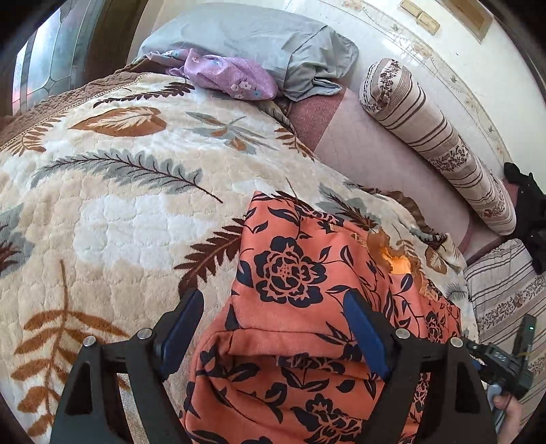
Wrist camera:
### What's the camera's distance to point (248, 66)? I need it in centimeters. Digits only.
35.4

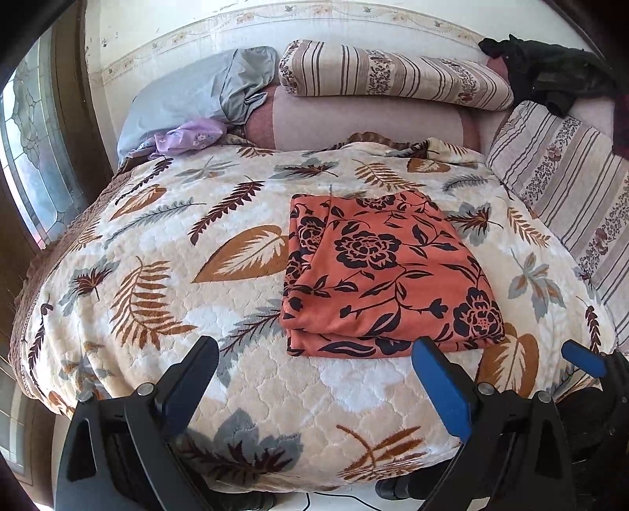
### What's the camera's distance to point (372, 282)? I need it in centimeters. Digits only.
22.8

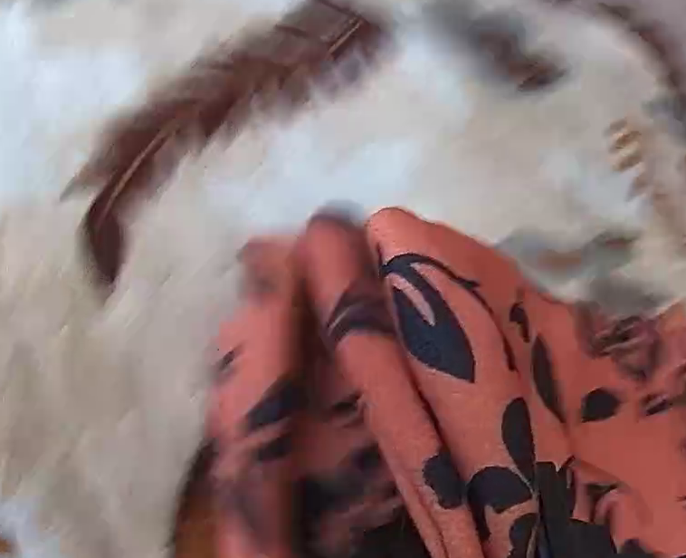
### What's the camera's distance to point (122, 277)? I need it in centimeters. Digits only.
15.3

